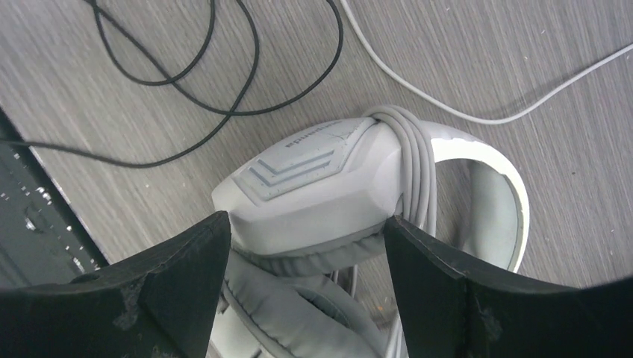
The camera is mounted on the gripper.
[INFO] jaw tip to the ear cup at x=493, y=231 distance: 14.4 centimeters
